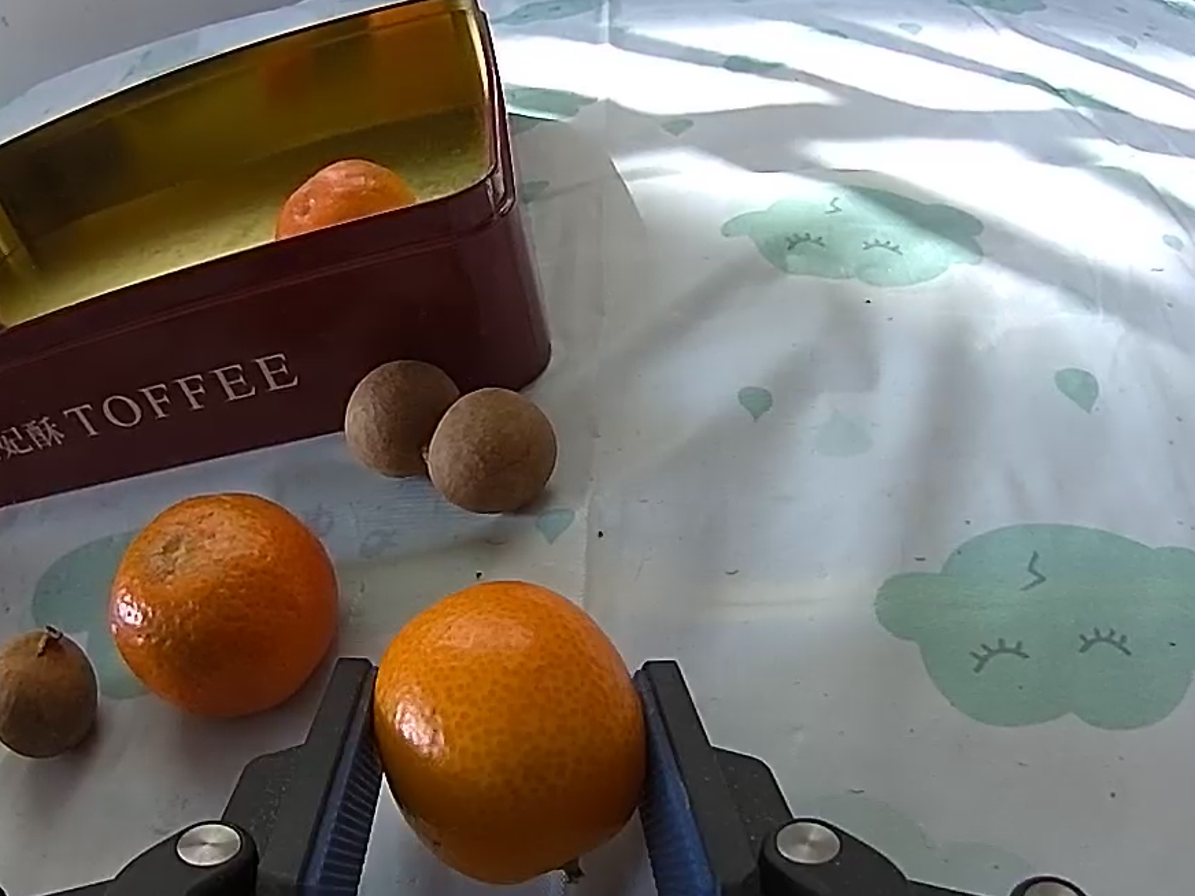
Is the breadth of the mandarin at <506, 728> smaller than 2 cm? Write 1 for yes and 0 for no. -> 0
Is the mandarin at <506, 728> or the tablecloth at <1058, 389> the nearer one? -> the mandarin
